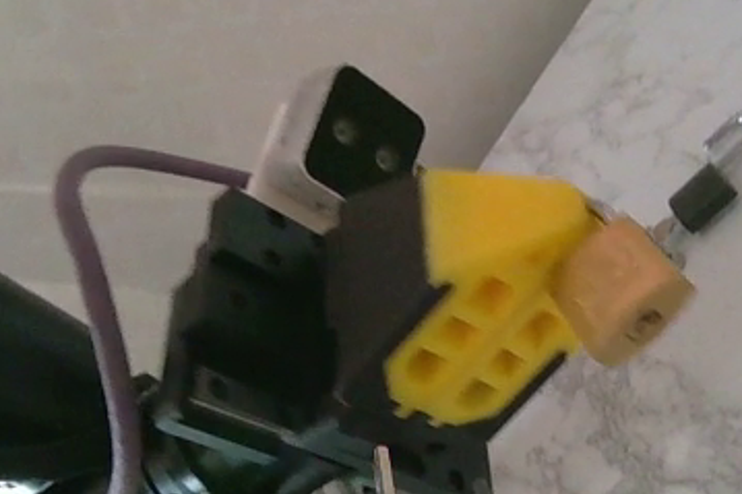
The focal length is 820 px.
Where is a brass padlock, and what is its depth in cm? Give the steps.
Pixel: (631, 290)
Opposite edges: (572, 329), (663, 251)
Apparent span = √((663 − 572)² + (329 − 251)²) = 120 px
Actual span ≈ 2.4 cm
Depth = focal length × actual span ÷ apparent span = 820 × 2.4 ÷ 120 = 16.4 cm
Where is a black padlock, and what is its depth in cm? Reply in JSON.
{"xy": [701, 201], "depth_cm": 38.6}
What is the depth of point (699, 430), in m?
0.330
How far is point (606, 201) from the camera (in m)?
0.479
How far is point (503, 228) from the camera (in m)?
0.182
